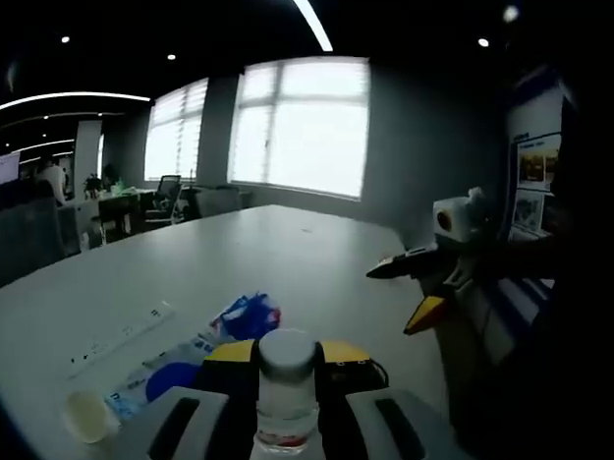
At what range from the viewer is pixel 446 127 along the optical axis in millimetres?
1495

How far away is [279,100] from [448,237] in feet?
8.045

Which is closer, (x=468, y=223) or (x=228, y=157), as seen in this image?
(x=468, y=223)

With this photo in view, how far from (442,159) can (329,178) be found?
1171 millimetres

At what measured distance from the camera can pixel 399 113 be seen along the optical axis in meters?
1.648

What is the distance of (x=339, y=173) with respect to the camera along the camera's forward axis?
6.697 ft

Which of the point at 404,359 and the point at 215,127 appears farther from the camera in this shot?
the point at 215,127

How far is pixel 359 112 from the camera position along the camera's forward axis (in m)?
1.827

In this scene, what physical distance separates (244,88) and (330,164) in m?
1.601

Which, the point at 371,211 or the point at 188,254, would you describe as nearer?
the point at 188,254

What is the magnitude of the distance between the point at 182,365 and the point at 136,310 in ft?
0.643

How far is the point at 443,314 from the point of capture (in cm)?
16.9

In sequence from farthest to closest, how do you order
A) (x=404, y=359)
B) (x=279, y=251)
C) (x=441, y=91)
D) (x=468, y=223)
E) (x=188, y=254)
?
(x=441, y=91)
(x=279, y=251)
(x=188, y=254)
(x=404, y=359)
(x=468, y=223)

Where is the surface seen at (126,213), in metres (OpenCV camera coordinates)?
(-2.360, -0.260, 1.966)

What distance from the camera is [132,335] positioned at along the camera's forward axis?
0.250 m

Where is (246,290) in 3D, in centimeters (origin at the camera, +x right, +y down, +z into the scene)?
(-15.2, 15.0, 48.9)

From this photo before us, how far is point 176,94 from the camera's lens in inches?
101.04

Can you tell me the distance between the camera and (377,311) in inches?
18.96

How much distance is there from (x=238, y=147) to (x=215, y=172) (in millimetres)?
447

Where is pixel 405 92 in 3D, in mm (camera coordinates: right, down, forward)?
(983, -1375, 1573)

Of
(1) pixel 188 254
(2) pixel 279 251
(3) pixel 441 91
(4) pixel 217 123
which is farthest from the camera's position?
(4) pixel 217 123

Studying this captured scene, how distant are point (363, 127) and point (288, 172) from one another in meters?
0.948

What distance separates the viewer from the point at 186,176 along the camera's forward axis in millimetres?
2768
